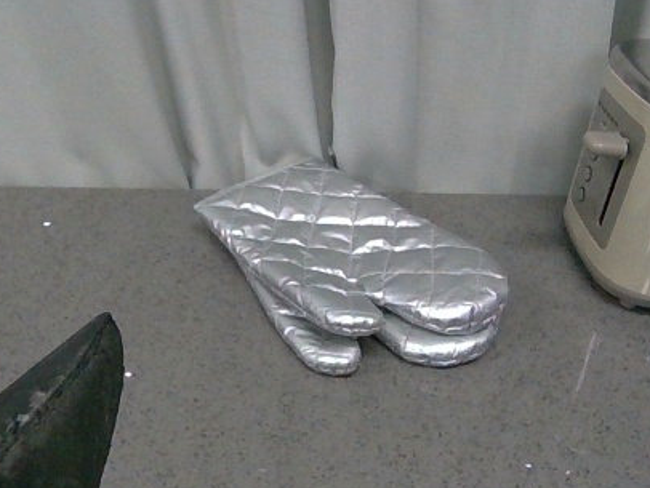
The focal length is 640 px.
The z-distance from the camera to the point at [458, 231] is 63.2 centimetres.
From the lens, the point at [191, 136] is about 65.6 centimetres away.
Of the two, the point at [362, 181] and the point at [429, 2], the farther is the point at [362, 181].
